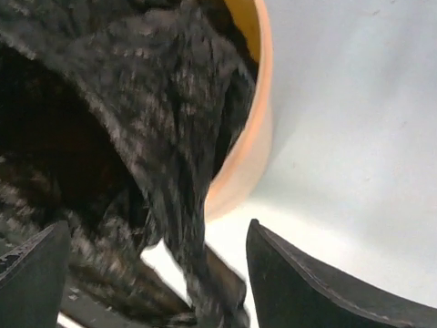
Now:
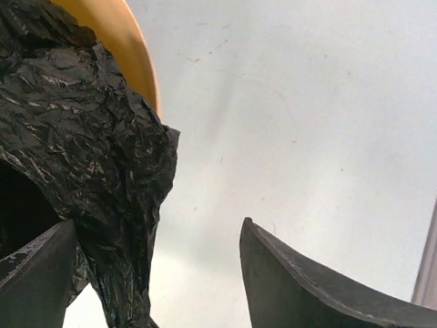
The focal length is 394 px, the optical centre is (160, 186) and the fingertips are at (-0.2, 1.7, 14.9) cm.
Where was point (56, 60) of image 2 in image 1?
[147, 17]
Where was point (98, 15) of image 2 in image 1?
out of view
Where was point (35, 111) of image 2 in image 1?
[113, 58]
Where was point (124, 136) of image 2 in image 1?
[182, 72]
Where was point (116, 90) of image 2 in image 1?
[186, 36]
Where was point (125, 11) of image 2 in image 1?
out of view
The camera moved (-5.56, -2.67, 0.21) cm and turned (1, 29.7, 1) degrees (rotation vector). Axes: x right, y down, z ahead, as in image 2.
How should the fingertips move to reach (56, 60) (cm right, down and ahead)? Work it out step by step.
Same point in image 1: (147, 17)
Lens distortion: small
Corrected for the turn = (147, 17) rotated by (-1, -29.7, -1) degrees = (-85, -1)
Shift in x = -85 − 56 = -141 px
Pixels from centre = -85 − 160 = -245 px
Depth = (focal length × move right − pixels from centre × move ahead) ÷ shift = (394 × (-5.56) − (-245) × 0.21) ÷ (-141) = (-2190.64 − (-51.45)) ÷ (-141) = -2139.19 ÷ (-141) = 15.2 cm
Right of the camera = (x − centre x) × depth ÷ focal length = (56 − 160) × 15.2 ÷ 394 = -4.0 cm
Down from the camera = (y − centre y) × depth ÷ focal length = (60 − 186) × 15.2 ÷ 394 = -4.9 cm
From the fingertips = (right, down, depth) − fingertips = (-4.0, -4.9, 15.2) − (-0.2, 1.7, 14.9) = (-3.8, -6.6, 0.3) cm
Between the fingers? no
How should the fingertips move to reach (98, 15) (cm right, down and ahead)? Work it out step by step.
Same point in image 1: out of view, so can't triangulate
Depth by eye ≈ 23.6 cm
Right of the camera = (x − centre x) × depth ÷ focal length = (98 − 160) × 23.6 ÷ 394 = -3.7 cm
Down from the camera = (y − centre y) × depth ÷ focal length = (15 − 186) × 23.6 ÷ 394 = -10.2 cm
From the fingertips = (right, down, depth) − fingertips = (-3.7, -10.2, 23.6) − (-0.2, 1.7, 14.9) = (-3.5, -11.9, 8.7) cm
Between the fingers? no
